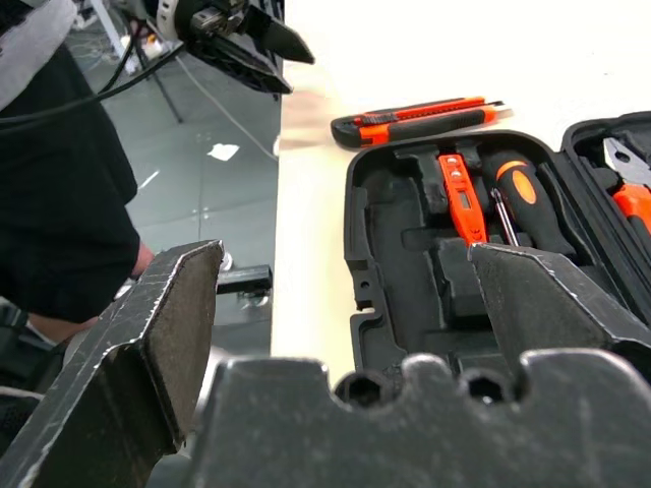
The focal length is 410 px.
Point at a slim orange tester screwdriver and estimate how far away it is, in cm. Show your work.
Pixel: (460, 196)
Edge pixels: (448, 203), (476, 195)
Span in pixels = √((476 − 448)² + (203 − 195)²) = 29 px
Physical span ≈ 1.9 cm
Distance from the camera = focal length × physical span ÷ span in pixels = 410 × 1.9 ÷ 29 = 26.9 cm
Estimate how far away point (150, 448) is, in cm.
6.4
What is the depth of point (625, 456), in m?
0.042
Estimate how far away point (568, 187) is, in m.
0.248
